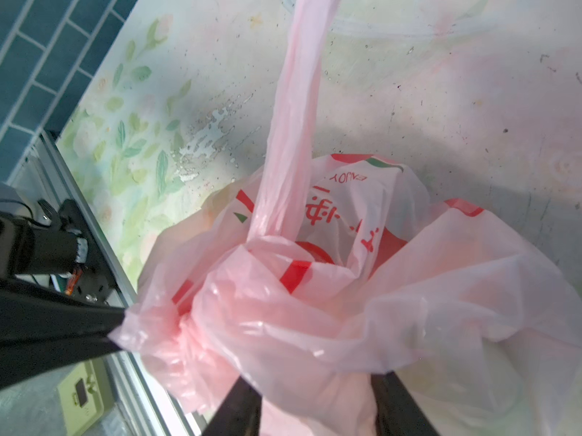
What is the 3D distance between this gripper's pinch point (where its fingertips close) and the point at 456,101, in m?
0.240

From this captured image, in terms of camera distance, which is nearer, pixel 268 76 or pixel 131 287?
pixel 268 76

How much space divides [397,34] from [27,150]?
0.719 metres

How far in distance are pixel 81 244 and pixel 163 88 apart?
0.840 ft

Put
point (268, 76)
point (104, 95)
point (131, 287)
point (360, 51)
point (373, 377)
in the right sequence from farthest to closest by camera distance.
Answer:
1. point (104, 95)
2. point (131, 287)
3. point (268, 76)
4. point (360, 51)
5. point (373, 377)

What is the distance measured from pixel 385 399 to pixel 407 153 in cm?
20.6

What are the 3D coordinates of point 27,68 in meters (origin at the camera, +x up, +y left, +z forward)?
(0.250, 0.469, 0.497)

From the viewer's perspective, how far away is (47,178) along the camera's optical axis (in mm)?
512

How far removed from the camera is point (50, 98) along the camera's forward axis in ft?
1.762

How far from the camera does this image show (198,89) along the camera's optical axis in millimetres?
365

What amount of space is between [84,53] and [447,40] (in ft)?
2.102

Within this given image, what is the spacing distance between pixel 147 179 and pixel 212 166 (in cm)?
12.3

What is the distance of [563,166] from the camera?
170mm

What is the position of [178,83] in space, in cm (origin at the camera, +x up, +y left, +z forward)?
(18.7, 16.5, 38.8)

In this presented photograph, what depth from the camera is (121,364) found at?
1.130ft

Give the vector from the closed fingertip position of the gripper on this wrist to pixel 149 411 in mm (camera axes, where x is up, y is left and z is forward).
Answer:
(-170, 181, 219)

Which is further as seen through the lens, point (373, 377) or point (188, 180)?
point (188, 180)

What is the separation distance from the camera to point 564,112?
17.6 cm

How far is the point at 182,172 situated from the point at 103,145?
19.9 cm

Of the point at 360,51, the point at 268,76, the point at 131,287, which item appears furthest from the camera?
the point at 131,287

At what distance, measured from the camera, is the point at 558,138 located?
17.4cm

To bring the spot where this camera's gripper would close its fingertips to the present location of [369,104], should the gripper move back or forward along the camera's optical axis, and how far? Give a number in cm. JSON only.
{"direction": "forward", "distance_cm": 15.7}

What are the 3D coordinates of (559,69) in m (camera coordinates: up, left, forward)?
(0.113, -0.215, 0.182)

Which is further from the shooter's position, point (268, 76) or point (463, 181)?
point (268, 76)

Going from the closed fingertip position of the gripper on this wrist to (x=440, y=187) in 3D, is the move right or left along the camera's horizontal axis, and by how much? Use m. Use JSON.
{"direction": "right", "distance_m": 0.124}

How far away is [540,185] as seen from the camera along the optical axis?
0.573 ft

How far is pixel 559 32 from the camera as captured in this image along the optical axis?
0.610 ft
